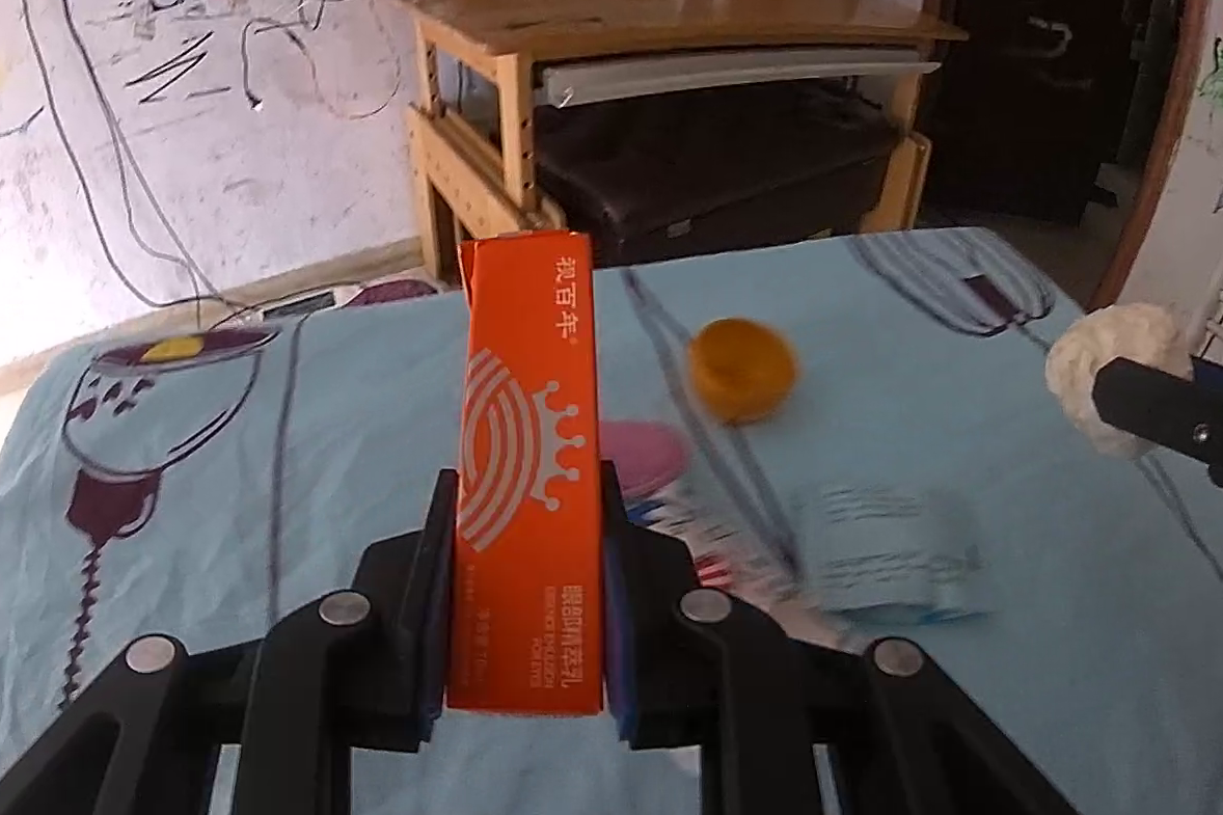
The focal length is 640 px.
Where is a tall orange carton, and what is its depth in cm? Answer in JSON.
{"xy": [528, 457], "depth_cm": 10.4}
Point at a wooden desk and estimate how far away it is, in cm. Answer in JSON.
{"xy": [676, 8], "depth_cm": 92.7}
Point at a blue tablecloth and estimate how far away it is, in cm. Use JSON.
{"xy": [310, 457], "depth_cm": 22.2}
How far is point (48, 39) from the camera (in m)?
0.94
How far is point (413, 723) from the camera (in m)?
0.07
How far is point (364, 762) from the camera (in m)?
0.14
